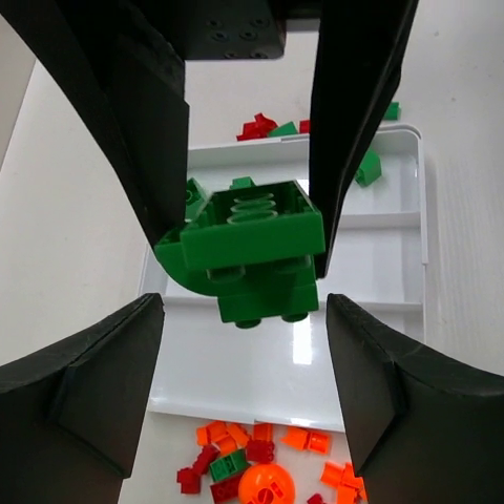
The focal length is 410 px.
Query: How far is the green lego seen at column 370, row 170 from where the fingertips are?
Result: Distance is 10.9 inches.
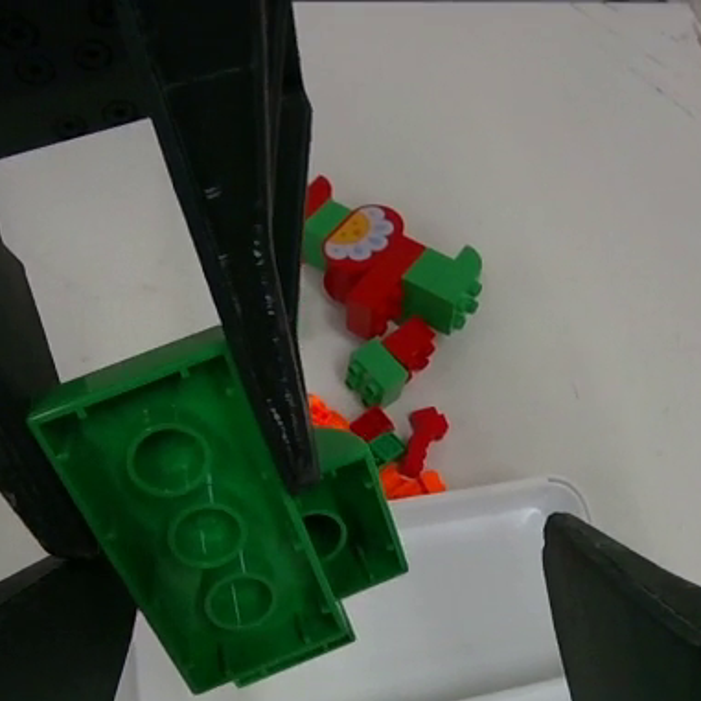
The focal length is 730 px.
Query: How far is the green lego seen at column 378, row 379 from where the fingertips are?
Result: Distance is 11.3 inches.
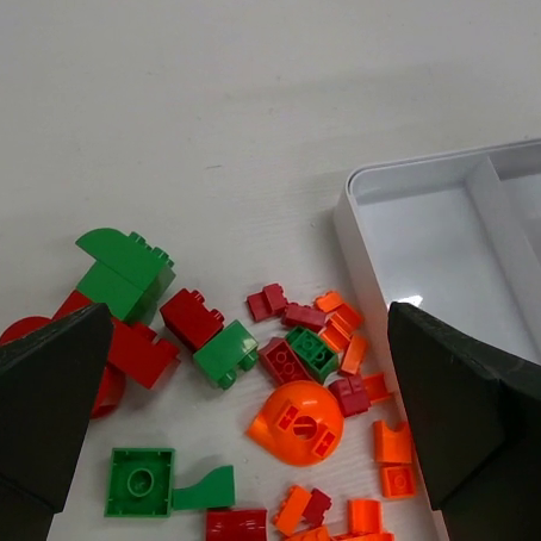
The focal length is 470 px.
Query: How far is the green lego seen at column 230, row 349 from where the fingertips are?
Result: Distance is 4.2 inches.
